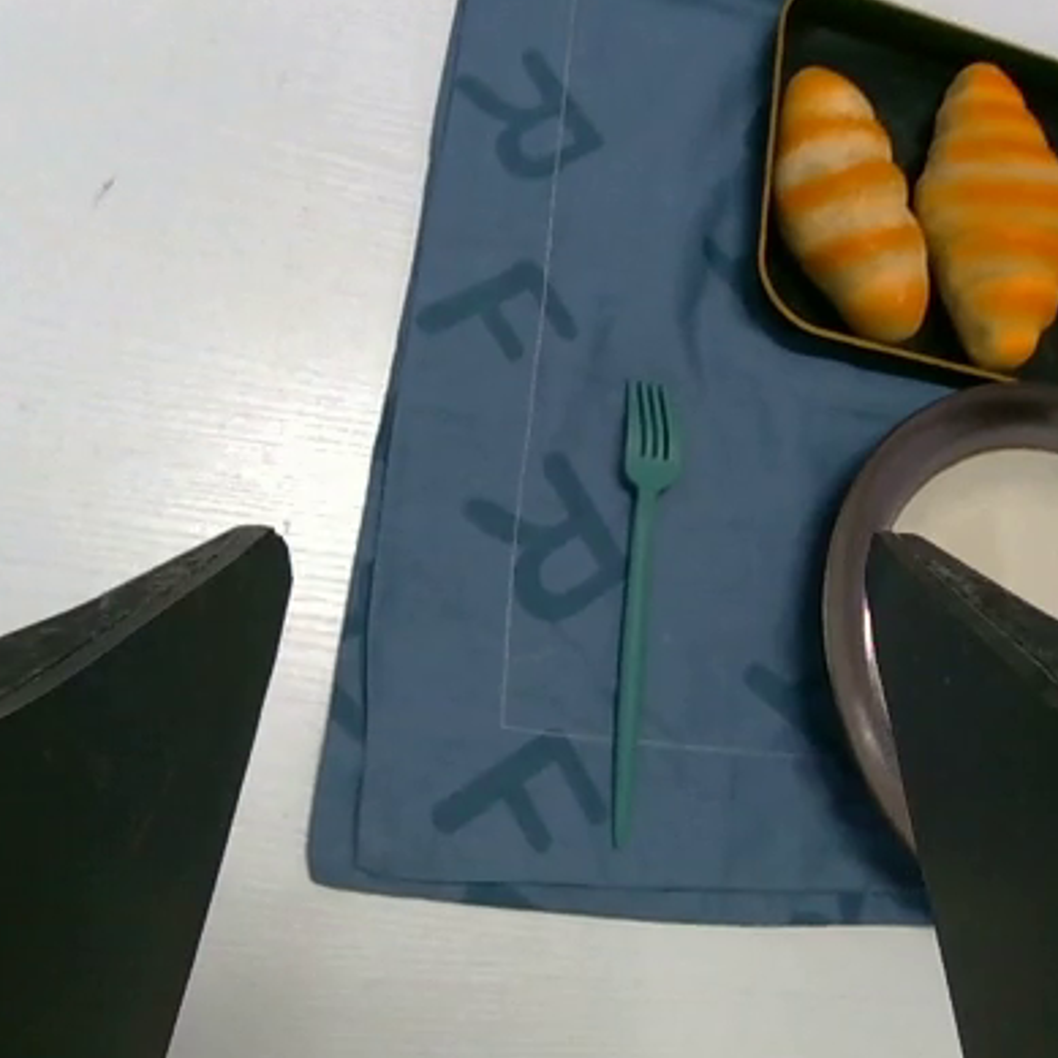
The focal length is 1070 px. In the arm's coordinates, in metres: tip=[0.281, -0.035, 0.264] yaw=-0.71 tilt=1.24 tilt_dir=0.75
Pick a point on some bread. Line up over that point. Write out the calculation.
Bread: at (1007, 221)
Spot straight below the gripper: (377, 704)
Offset right in the image ≈ 0.245 m
Offset up in the image ≈ 0.206 m
Image right, in the arm's axes = (cos(yaw), sin(yaw)) = (cos(-0.71), sin(-0.71)) = (0.758, -0.652)
Image up, in the arm's axes = (-sin(yaw), cos(yaw)) = (0.652, 0.758)
Move = offset right × image right + offset up × image up = 0.245 × (0.758, -0.652) + 0.206 × (0.652, 0.758) = (0.320, -0.004) m
Goal = tip + move = (0.281, -0.035) + (0.320, -0.004) = (0.601, -0.039) m
Distance to move = √(0.320² + (-0.004)²) = 0.320 m
Already lined up (within 0.02 m)? 0.320 ≥ 0.02, so no
